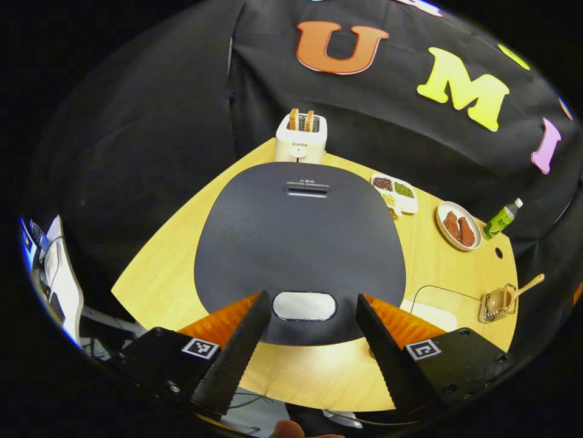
**What's the depth to the closed rice cooker at column 300, row 244?
A: 14.0 inches
B: 6.9 inches
C: 3.4 inches**
B

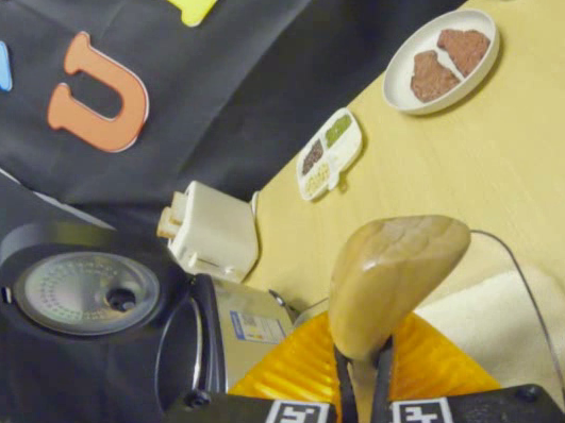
**What's the depth to the wooden spoon at column 396, row 277?
A: 3.2 inches
B: 1.7 inches**
A

